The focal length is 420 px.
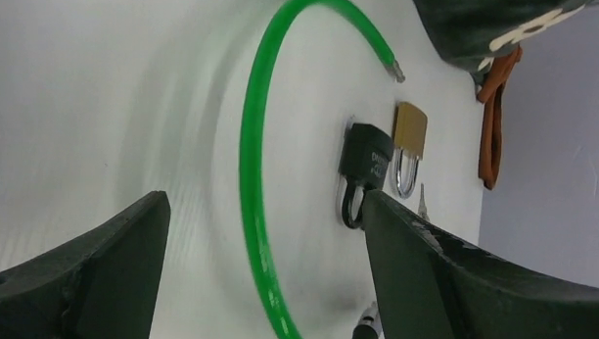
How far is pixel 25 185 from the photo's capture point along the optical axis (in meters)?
0.17

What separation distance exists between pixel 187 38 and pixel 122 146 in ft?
0.23

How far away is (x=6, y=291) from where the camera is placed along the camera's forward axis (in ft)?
0.22

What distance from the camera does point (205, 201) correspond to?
0.817ft

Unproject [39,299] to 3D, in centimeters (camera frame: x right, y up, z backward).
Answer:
(-4.0, -2.0, -6.4)

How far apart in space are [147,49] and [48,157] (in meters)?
0.07

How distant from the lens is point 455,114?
63.8 cm

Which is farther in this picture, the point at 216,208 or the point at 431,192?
the point at 431,192

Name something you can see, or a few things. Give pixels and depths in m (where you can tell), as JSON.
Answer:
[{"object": "green cable", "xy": [247, 154]}, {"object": "key", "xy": [422, 201], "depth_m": 0.542}]

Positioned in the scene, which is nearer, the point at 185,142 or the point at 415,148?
the point at 185,142

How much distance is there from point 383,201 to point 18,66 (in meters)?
0.15

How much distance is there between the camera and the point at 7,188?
6.37 inches

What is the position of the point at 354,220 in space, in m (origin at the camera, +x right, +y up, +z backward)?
(0.048, -0.045, -0.380)

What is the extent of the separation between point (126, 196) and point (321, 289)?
20.5cm

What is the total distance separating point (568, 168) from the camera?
802 mm

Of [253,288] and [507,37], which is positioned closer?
[253,288]

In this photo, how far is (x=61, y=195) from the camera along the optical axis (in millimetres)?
180

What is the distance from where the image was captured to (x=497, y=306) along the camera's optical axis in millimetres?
65
